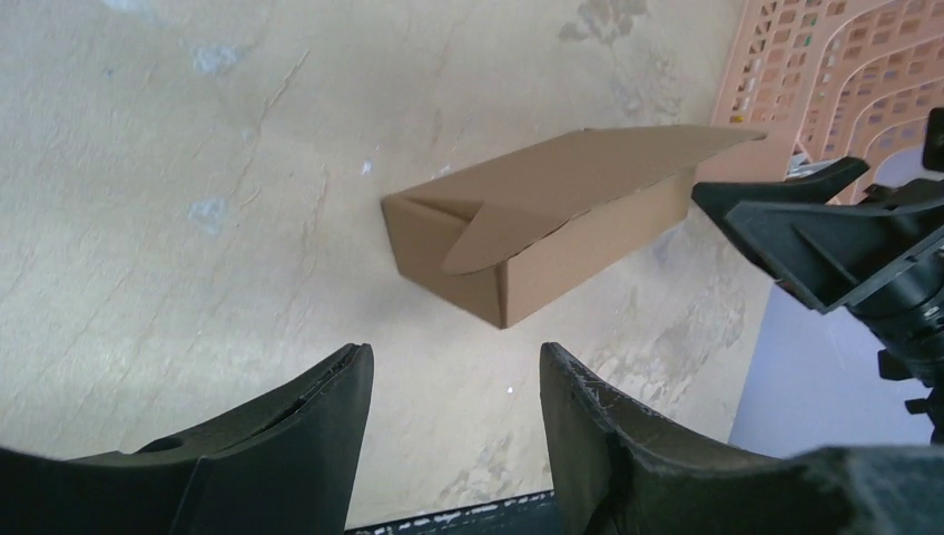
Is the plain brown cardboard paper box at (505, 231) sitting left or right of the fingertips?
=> right
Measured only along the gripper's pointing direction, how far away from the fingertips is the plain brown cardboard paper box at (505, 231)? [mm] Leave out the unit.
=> 59
